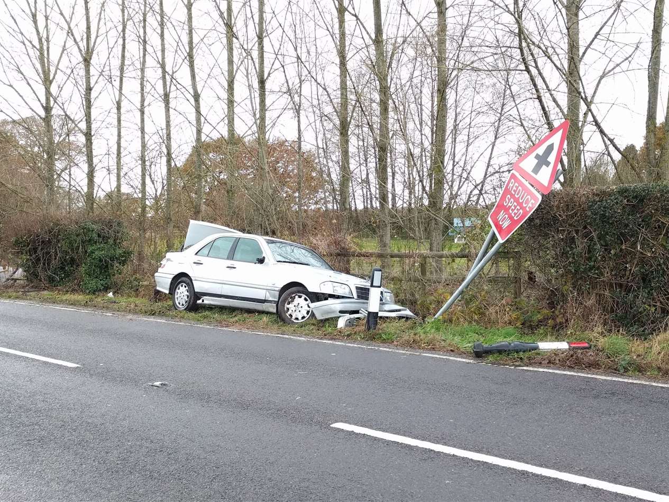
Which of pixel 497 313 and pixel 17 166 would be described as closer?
pixel 497 313

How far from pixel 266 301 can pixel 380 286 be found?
7.94ft

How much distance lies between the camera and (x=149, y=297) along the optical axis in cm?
1505

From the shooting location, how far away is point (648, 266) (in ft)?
28.8

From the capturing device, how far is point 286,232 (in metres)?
15.8

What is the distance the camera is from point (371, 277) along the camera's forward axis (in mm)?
9891

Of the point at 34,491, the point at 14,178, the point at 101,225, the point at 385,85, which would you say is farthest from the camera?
the point at 14,178

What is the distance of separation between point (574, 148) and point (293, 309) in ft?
19.4

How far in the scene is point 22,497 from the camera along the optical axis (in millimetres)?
3623

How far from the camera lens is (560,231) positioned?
947cm

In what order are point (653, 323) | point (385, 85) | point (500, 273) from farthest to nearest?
point (385, 85)
point (500, 273)
point (653, 323)

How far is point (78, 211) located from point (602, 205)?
14.2m

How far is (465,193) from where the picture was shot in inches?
538

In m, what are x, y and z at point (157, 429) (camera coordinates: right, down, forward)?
(-1.33, 1.34, 4.87)

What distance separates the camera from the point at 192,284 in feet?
40.6

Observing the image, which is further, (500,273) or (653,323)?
(500,273)

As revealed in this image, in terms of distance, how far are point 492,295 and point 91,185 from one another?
14.4 meters

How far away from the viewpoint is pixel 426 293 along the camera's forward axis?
1179 cm

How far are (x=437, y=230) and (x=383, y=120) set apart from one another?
2648 mm

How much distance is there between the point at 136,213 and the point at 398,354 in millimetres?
12825

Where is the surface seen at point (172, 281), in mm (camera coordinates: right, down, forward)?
(-3210, 605, 12791)

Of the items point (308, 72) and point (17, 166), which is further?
point (17, 166)

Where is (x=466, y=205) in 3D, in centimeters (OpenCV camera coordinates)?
(270, -93, 1347)
